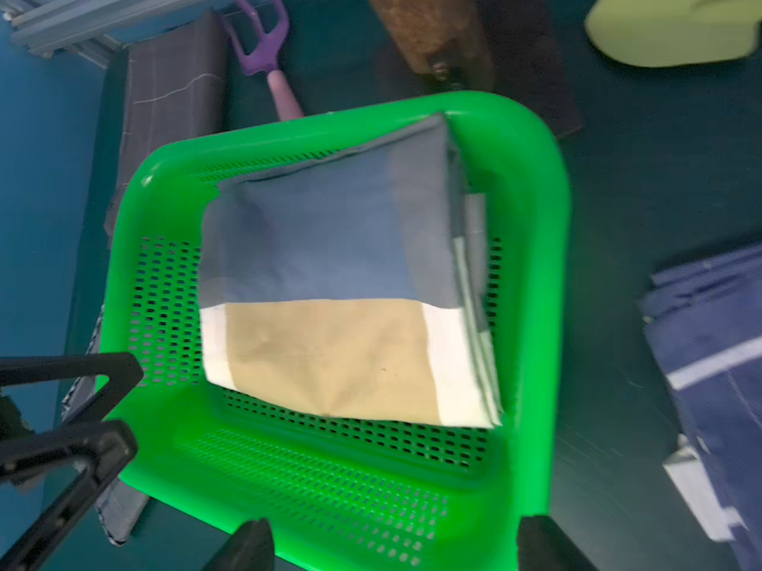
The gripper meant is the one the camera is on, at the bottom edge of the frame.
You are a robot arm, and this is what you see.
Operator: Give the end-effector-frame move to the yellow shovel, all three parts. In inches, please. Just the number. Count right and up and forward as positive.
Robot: [7, 5, 10]
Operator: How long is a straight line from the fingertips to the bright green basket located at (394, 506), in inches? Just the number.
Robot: 8
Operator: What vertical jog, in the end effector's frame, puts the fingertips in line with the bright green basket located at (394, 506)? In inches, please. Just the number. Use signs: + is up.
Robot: -5
